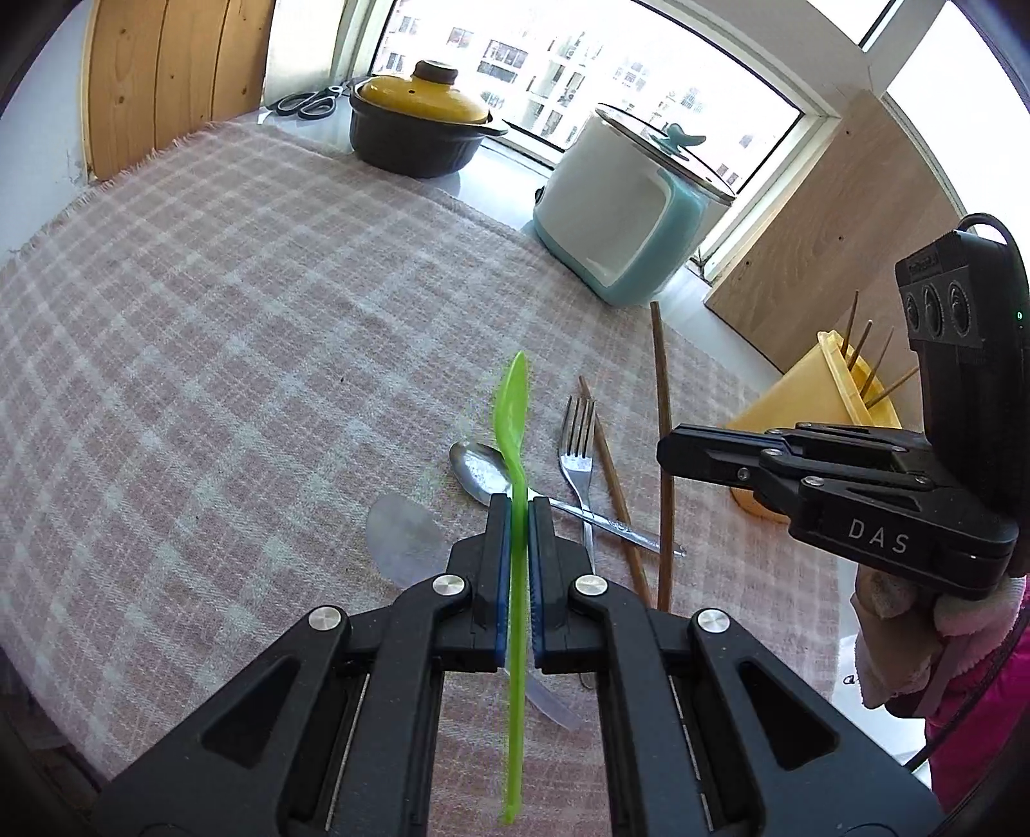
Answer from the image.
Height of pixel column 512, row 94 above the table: 0.076 m
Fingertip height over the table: 0.078 m
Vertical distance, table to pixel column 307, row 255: 0.000 m
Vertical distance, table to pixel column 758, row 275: 0.079 m
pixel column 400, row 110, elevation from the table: 0.073 m
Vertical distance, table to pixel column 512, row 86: 0.089 m
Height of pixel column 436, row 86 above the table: 0.099 m
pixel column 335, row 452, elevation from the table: 0.000 m
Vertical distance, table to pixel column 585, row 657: 0.126 m
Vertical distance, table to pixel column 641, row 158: 0.134 m
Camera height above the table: 0.196 m
